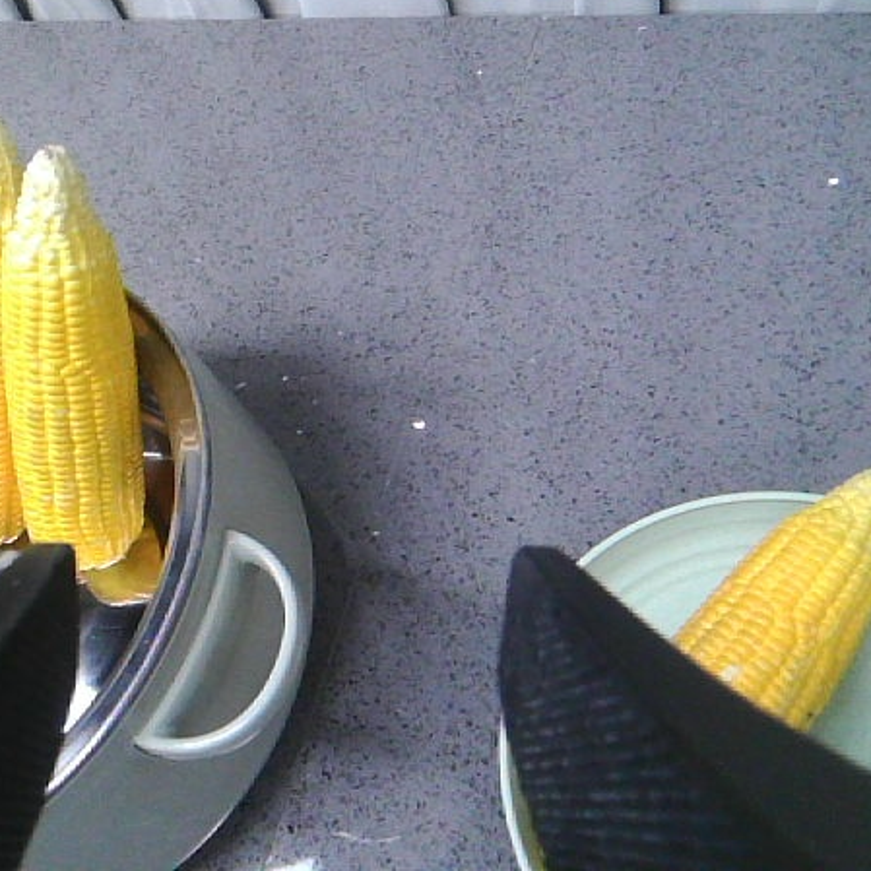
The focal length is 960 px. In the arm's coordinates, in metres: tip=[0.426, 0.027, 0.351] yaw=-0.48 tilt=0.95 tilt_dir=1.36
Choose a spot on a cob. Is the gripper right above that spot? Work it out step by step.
Cob: pixel (776, 633)
Where the gripper would land: (549, 840)
Offset right in the image ≈ 0.084 m
Offset up in the image ≈ 0.055 m
Image right, in the arm's axes = (cos(yaw), sin(yaw)) = (cos(-0.48), sin(-0.48)) = (0.887, -0.462)
Image up, in the arm's axes = (-sin(yaw), cos(yaw)) = (0.462, 0.887)
Move = offset right · image right + offset up · image up = 0.084 · (0.887, -0.462) + 0.055 · (0.462, 0.887) = (0.100, 0.010) m
Target = tip + move = (0.426, 0.027) + (0.100, 0.010) = (0.526, 0.037) m
Length of the move = √(0.100² + 0.010²) = 0.100 m
Lined up (within 0.02 m)? 0.100 ≥ 0.02, so no
